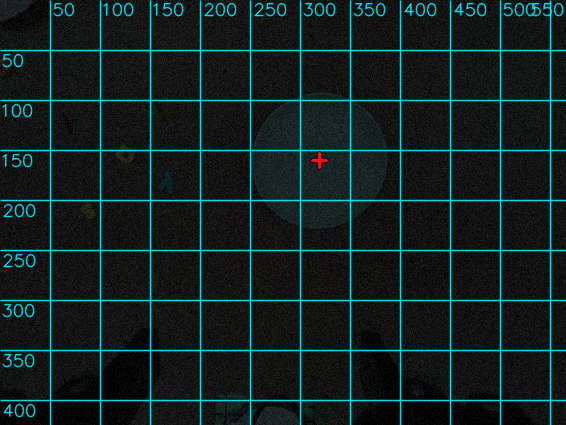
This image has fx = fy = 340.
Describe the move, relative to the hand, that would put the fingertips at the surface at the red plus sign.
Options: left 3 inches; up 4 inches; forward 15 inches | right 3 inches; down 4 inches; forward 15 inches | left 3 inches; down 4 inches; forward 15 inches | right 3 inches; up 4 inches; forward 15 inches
right 3 inches; up 4 inches; forward 15 inches

